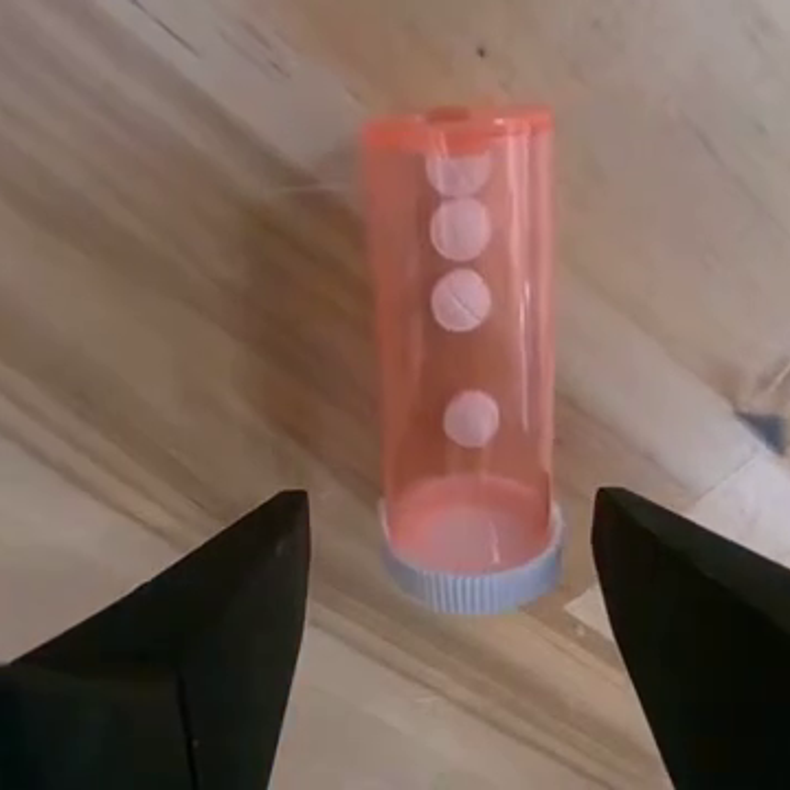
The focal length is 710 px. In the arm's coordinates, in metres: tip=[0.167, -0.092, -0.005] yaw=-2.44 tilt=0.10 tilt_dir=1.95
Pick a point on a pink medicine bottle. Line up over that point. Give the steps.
Pink medicine bottle: pixel (455, 161)
Where the gripper would land: (463, 514)
Error right in the image: about -0.003 m
Error up in the image: about 0.052 m
Image right, in the arm's axes = (cos(yaw), sin(yaw)) = (cos(-2.44), sin(-2.44)) = (-0.764, -0.645)
Image up, in the arm's axes = (-sin(yaw), cos(yaw)) = (0.645, -0.764)
Move = error right * image right + error up * image up = -0.003 * (-0.764, -0.645) + 0.052 * (0.645, -0.764) = (0.036, -0.038) m
New position = tip + move = (0.167, -0.092) + (0.036, -0.038) = (0.203, -0.130) m
Length of the move = sqrt(0.036^2 + (-0.038)^2) = 0.052 m
Lined up before the move (within 0.02 m)? 0.052 >= 0.02, so no
